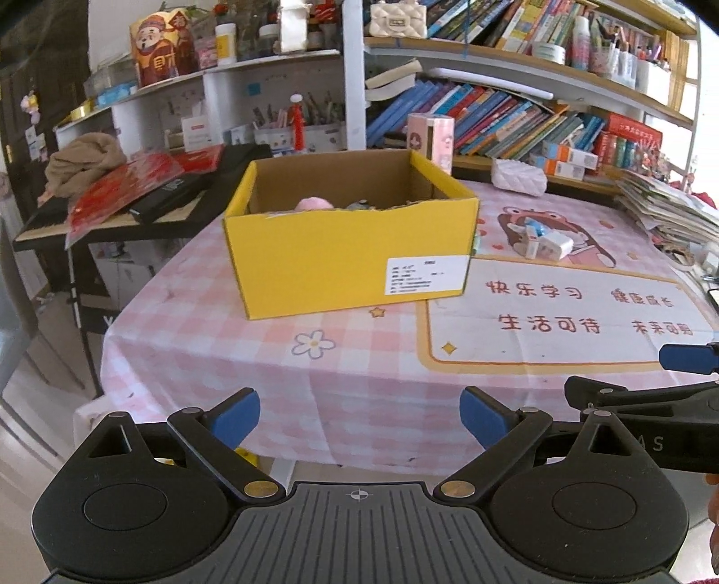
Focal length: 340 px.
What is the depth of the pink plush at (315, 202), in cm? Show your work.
Physical size ≈ 3.0 cm
Edges: (297, 204), (329, 202)
Size in pixels = √((329 - 297)² + (204 - 202)²) = 32 px
Distance from the camera = focal length · physical size / size in pixels = 340 · 3.0 / 32 = 31.9 cm
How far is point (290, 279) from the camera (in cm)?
31.1
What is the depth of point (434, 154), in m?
0.51
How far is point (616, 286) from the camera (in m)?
0.38
